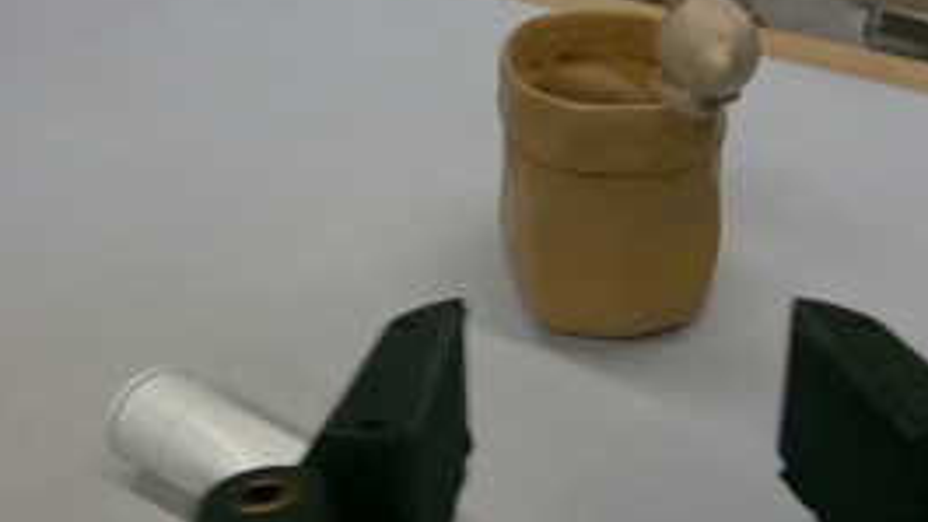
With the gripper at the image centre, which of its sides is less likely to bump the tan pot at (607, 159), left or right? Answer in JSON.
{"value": "left"}

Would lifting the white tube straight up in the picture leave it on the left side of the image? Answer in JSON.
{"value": "yes"}

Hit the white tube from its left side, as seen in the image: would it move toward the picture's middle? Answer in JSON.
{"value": "yes"}

